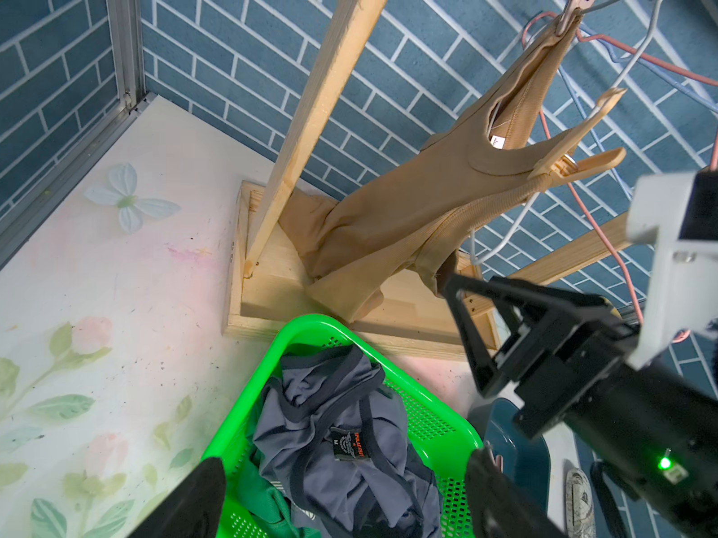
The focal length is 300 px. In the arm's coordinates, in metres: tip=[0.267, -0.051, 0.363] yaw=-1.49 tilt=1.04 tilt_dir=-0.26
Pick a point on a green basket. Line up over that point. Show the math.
Green basket: at (309, 322)
Where the gripper would land: (199, 459)
Error right in the picture ≈ 0.092 m
Error up in the picture ≈ 0.150 m
Picture right, in the arm's axes = (cos(yaw), sin(yaw)) = (cos(-1.49), sin(-1.49)) = (0.081, -0.997)
Picture up, in the arm's axes = (-sin(yaw), cos(yaw)) = (0.997, 0.081)
Move = error right * picture right + error up * picture up = 0.092 * (0.081, -0.997) + 0.150 * (0.997, 0.081) = (0.157, -0.080) m
New position = tip + move = (0.267, -0.051) + (0.157, -0.080) = (0.424, -0.131) m
Distance to move = sqrt(0.157^2 + (-0.080)^2) = 0.176 m
Lined up already (within 0.02 m)? 0.176 >= 0.02, so no
